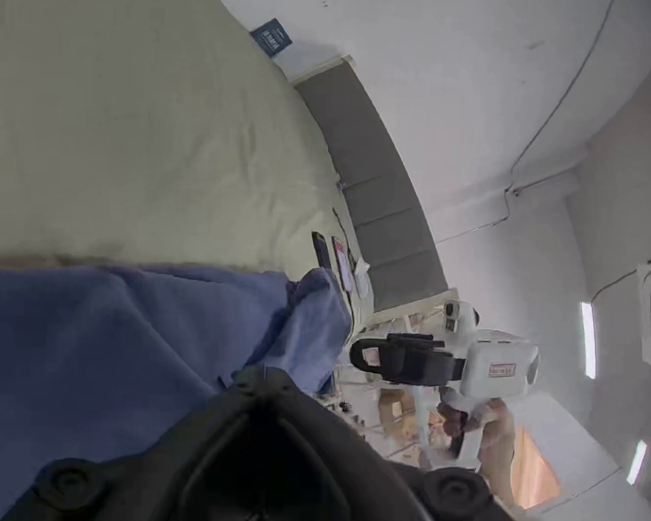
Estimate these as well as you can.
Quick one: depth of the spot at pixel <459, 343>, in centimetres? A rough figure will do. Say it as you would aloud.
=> Twenty-nine centimetres.
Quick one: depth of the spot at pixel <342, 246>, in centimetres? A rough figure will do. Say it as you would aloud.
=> Eighty-seven centimetres.
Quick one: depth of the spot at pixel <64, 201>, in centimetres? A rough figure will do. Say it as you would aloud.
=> Eleven centimetres.
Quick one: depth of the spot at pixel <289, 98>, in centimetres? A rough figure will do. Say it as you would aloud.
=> Ninety-two centimetres.
